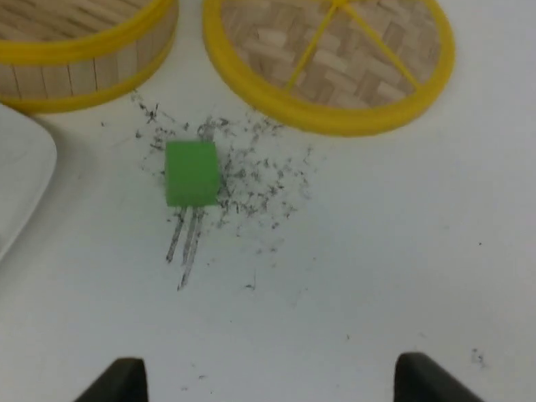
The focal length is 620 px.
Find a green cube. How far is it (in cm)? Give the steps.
Pixel: (191, 156)
Endpoints: (192, 141), (192, 206)
Apparent size = 206 - 141 = 65 px
Physical size ≈ 4.5 cm
Distance from the camera = focal length * physical size / apparent size = 620 * 4.5 / 65 = 42.9 cm
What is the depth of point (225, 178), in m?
0.459
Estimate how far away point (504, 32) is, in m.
0.583
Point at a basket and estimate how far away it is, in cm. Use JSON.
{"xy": [54, 47], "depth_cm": 41.2}
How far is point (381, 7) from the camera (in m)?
0.528
